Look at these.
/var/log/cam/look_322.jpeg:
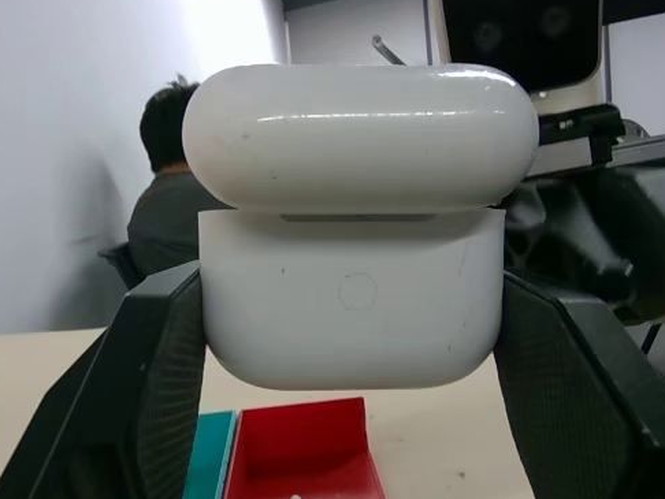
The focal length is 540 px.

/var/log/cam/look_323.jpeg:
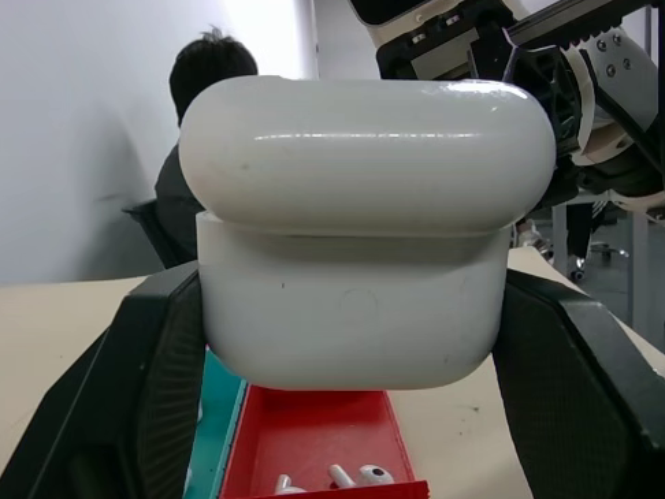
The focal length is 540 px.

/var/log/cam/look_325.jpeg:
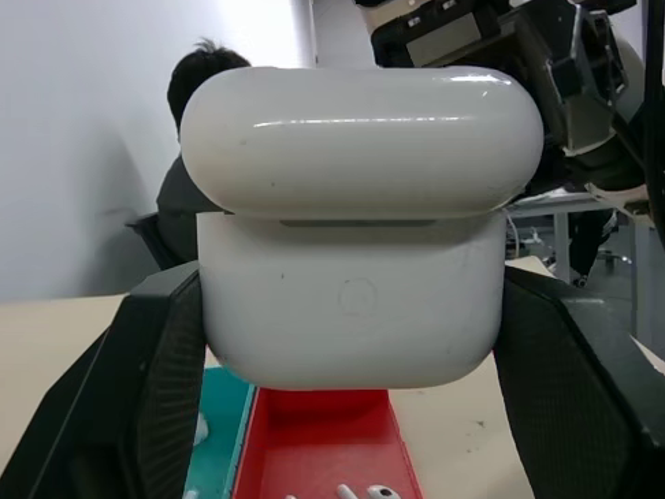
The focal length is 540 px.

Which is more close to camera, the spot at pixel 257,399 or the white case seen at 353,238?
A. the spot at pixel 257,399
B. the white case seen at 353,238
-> B
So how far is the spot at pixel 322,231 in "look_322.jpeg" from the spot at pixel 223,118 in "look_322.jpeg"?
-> 0.9 inches
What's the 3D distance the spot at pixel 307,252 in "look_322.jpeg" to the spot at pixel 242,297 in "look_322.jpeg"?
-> 0.5 inches
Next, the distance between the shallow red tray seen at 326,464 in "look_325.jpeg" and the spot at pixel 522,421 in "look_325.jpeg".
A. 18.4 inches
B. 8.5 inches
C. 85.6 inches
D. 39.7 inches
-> B
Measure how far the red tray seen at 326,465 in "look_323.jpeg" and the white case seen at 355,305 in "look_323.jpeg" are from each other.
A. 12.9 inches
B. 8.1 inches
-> B
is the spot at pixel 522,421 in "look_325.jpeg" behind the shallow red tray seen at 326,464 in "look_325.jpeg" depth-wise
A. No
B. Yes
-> A
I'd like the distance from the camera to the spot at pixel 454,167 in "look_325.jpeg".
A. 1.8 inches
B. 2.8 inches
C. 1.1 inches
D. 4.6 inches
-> B
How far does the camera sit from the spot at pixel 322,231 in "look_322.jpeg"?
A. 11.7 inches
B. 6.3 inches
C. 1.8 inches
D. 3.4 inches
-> D
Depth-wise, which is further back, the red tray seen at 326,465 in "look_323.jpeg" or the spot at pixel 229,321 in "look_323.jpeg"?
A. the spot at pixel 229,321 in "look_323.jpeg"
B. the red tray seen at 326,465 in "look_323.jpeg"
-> B
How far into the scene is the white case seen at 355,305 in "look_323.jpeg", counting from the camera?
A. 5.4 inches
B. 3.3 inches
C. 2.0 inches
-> B
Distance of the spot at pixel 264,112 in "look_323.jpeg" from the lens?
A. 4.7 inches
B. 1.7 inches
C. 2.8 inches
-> C
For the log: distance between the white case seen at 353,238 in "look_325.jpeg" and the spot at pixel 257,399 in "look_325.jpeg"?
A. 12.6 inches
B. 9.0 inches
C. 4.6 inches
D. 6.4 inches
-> B
